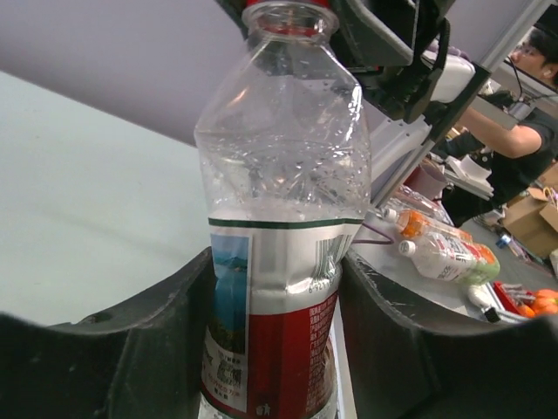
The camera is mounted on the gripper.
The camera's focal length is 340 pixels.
estimated width of the labelled bottle at 452,259: 4 inches
the white cap at 407,248 distance from viewpoint: 27 inches
the labelled bottle at 452,259 camera range: 26 inches
range the labelled bottle at 452,259 to the white cap at 407,248: 3 inches
